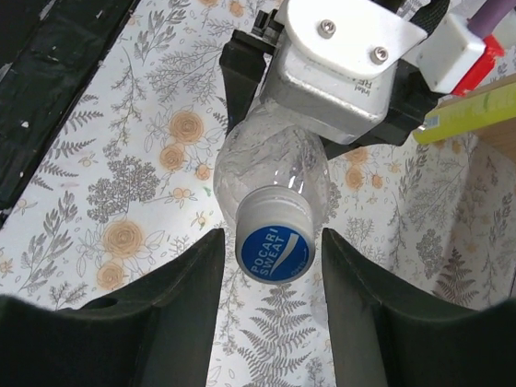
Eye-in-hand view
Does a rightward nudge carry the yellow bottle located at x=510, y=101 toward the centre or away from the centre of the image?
Away from the centre
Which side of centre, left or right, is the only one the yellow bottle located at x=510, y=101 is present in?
Right
